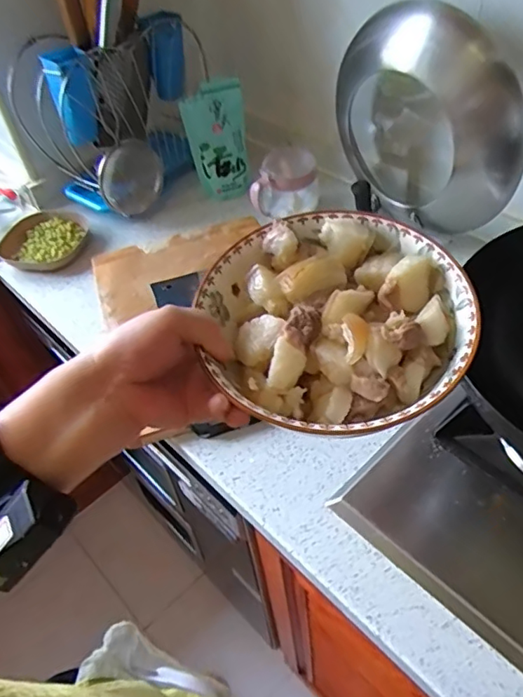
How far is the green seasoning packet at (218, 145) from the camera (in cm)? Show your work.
Endpoints: (208, 80), (228, 199)
True size ≈ 21.0 cm
Size in pixels = √((228 - 208)² + (199 - 80)²) = 121 px
Focal length ≈ 560 px
Depth = focal length × true size / size in pixels = 560 × 21.0 / 121 = 97.2 cm
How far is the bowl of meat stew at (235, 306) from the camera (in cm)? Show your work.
Endpoints: (195, 308), (480, 308)
True size ≈ 18.6 cm
Size in pixels = 480 - 195 = 285 px
Depth = focal length × true size / size in pixels = 560 × 18.6 / 285 = 36.5 cm
